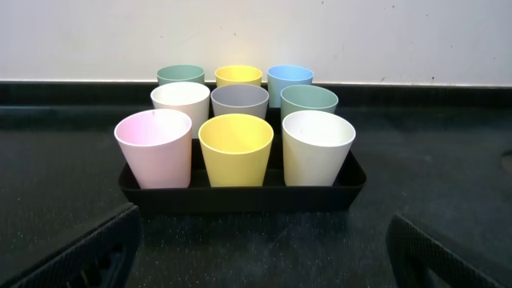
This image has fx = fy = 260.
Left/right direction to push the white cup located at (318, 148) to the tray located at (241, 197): left.
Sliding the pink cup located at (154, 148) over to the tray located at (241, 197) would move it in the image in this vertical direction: down.
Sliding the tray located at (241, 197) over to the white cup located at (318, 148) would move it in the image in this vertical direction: up.
